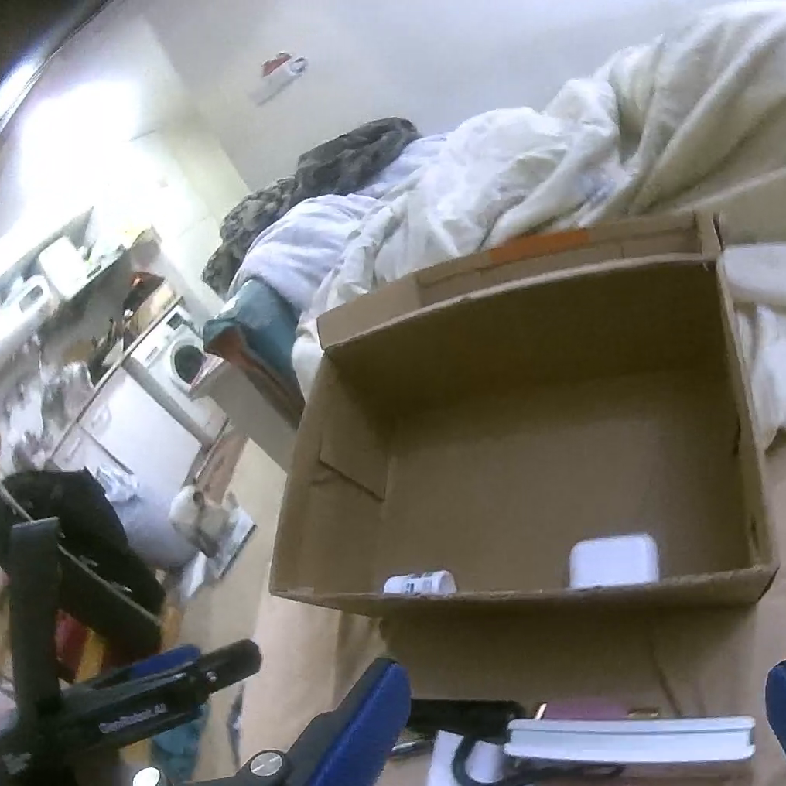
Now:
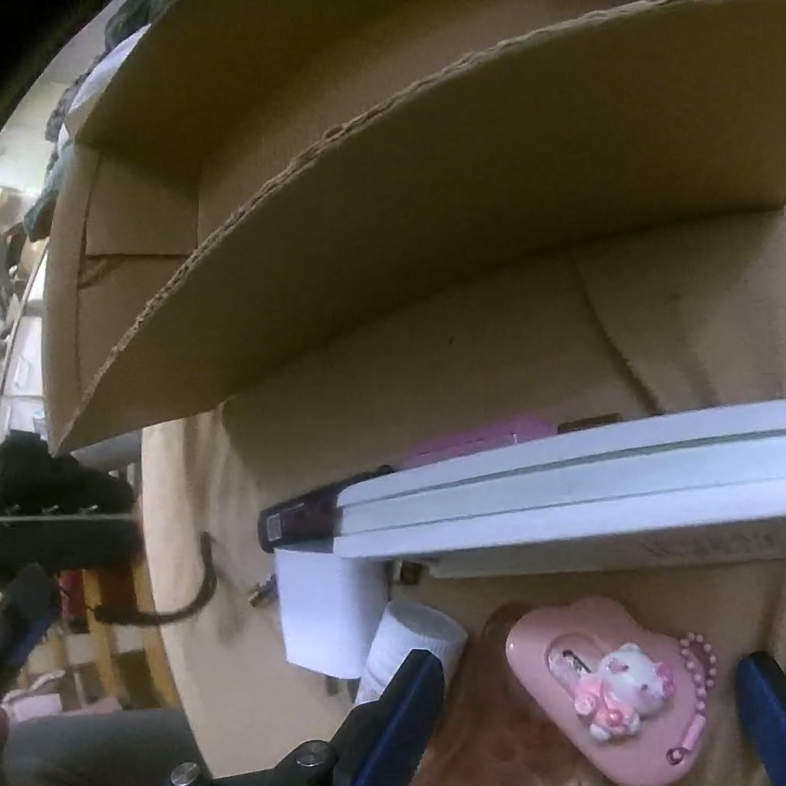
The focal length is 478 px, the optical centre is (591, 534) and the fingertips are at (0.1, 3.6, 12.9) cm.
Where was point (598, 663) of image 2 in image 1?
out of view
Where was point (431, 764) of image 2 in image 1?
out of view
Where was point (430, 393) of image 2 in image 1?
[552, 670]
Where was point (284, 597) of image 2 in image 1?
[435, 759]
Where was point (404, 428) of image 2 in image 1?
[526, 679]
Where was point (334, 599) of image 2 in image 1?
[479, 768]
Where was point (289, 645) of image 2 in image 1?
out of view
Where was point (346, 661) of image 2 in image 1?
out of view
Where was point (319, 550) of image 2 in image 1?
[473, 738]
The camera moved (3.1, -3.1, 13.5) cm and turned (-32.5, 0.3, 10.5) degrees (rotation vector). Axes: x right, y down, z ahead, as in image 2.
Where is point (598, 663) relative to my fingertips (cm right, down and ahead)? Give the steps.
In image 1: out of view, so can't triangulate
Estimated depth ≈ 10.8 cm
Right of the camera = (x − centre x) × depth ÷ focal length = (598 − 591) × 10.8 ÷ 478 = 0.2 cm
Down from the camera = (y − centre y) × depth ÷ focal length = (663 − 534) × 10.8 ÷ 478 = 2.9 cm
From the fingertips = (right, down, depth) − fingertips = (0.2, 2.9, 10.8) − (0.1, 3.6, 12.9) = (0.1, -0.7, -2.1) cm
Between the fingers? maybe
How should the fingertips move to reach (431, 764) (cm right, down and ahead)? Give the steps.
In image 1: out of view, so can't triangulate
Estimated depth ≈ 13.9 cm
Right of the camera ≈ -5.3 cm
Down from the camera ≈ 7.6 cm
From the fingertips = (right, down, depth) − fingertips = (-5.3, 7.6, 13.9) − (0.1, 3.6, 12.9) = (-5.4, 4.0, 1.0) cm
Between the fingers? no
